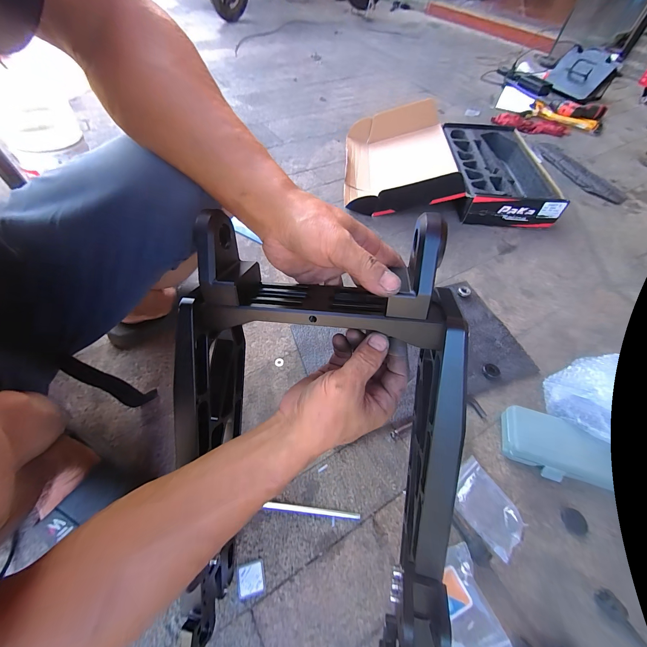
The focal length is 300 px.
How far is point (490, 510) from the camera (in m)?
0.45
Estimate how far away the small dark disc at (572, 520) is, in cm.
44.4
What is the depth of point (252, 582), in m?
0.40
